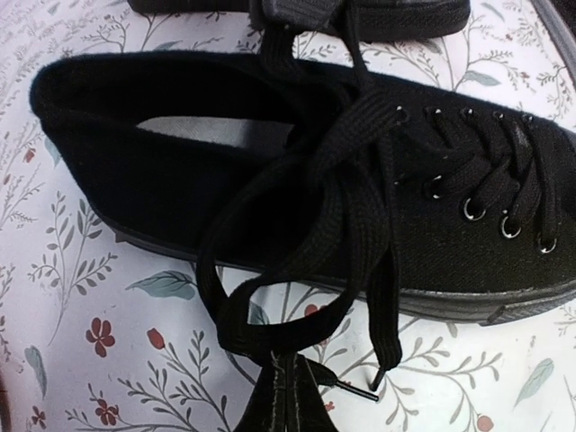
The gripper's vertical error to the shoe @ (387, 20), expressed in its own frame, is 12.2 cm up.
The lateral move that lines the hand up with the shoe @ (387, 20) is 5.6 cm to the right.
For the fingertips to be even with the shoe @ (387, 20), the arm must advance 11.0 cm.
